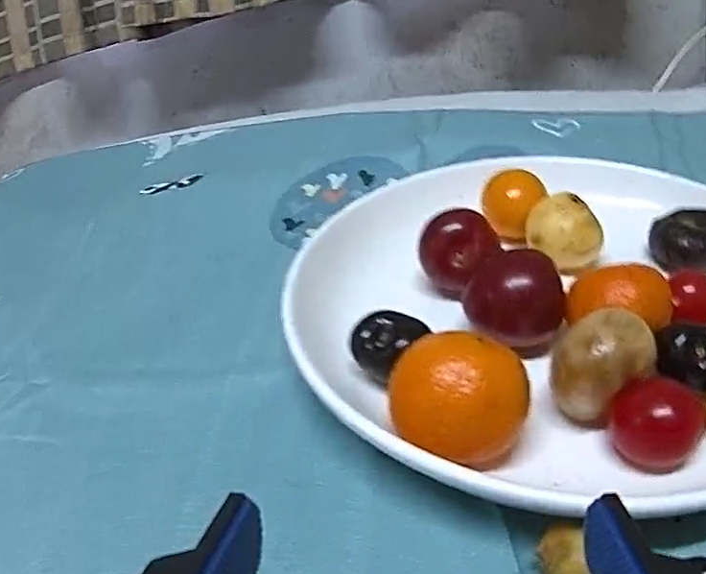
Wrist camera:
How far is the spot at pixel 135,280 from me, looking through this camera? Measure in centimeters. 33.6 centimeters.
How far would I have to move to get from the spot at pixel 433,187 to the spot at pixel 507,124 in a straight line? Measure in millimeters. 207 millimeters.
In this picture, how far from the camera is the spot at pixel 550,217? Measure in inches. 10.7 inches.
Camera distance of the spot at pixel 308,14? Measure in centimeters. 95.4 centimeters.
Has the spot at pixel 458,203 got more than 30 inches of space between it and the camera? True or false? False.
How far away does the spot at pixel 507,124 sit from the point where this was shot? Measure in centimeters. 49.5 centimeters.
